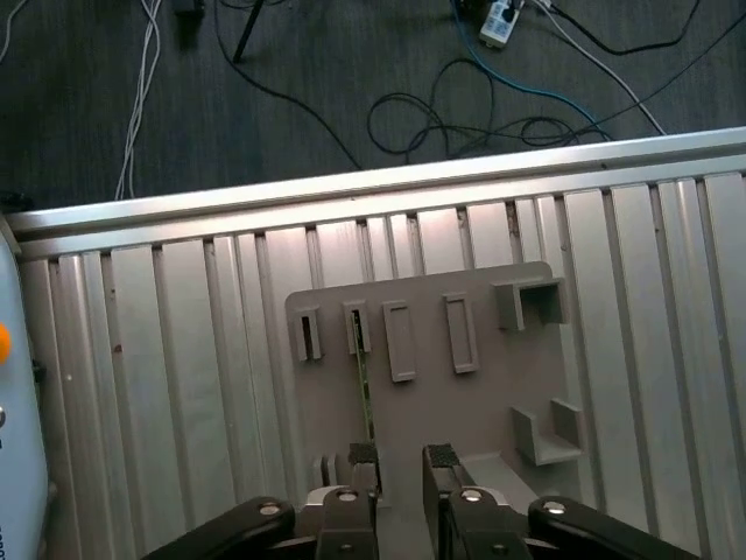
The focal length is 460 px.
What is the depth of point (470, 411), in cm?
35.2
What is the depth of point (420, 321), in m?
0.35
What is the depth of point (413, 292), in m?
0.35
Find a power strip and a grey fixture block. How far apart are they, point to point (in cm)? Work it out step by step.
Power strip: at (493, 37), depth ~ 121.2 cm
Grey fixture block: at (544, 296), depth ~ 34.2 cm
Difference in the image plane ~ 69.4 cm
Depth difference = 121.2 - 34.2 = 87.0 cm
Distance = sqrt(difference in the image plane**2 + depth difference**2) = sqrt(69.4**2 + 87.0**2) = 111.3 cm
